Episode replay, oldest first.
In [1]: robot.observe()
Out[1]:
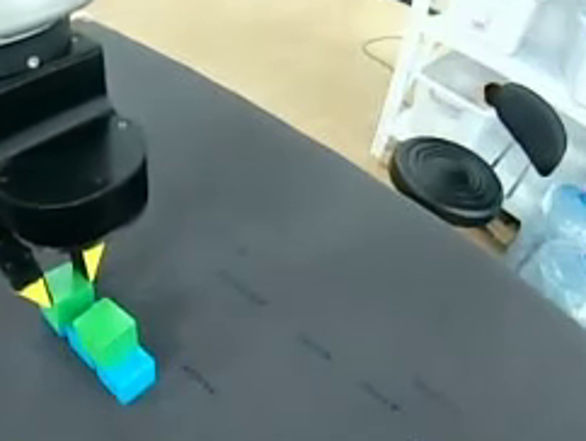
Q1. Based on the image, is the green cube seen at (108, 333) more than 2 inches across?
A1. no

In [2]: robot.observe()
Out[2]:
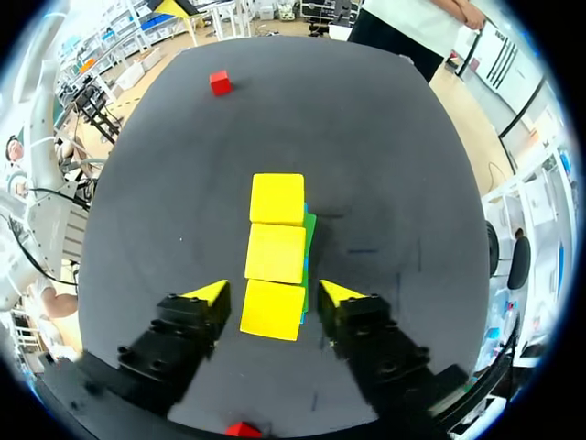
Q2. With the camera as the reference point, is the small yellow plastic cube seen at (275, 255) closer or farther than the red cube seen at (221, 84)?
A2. closer

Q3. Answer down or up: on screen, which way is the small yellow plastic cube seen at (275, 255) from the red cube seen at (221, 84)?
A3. down

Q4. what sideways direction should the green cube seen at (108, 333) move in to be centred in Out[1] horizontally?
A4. right

